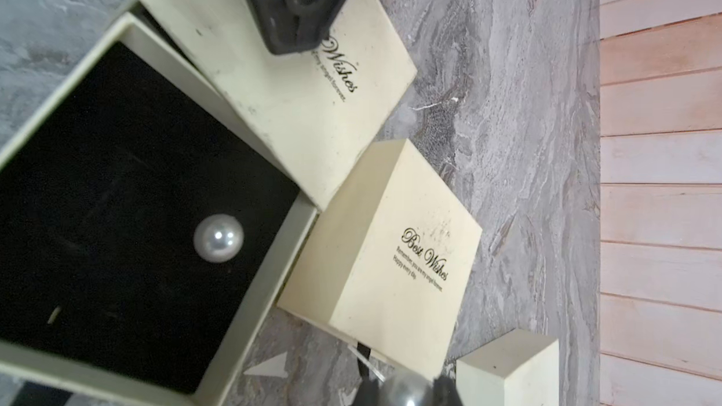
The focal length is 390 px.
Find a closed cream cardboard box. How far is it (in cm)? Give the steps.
Location: (386, 253)
Endpoints: (355, 342), (436, 173)
Apparent span = √((436 - 355)² + (342 - 173)²) = 187 px
Physical span ≈ 7.9 cm
Depth = focal length × physical span / apparent span = 390 × 7.9 / 187 = 16.5 cm
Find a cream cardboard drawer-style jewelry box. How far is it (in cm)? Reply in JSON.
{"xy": [291, 91], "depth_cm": 13.0}
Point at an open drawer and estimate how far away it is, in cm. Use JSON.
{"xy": [261, 295], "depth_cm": 13.1}
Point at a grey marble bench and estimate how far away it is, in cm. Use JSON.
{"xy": [507, 19], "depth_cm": 32.6}
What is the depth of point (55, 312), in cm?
9.8
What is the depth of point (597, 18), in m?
0.537
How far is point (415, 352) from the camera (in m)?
0.174
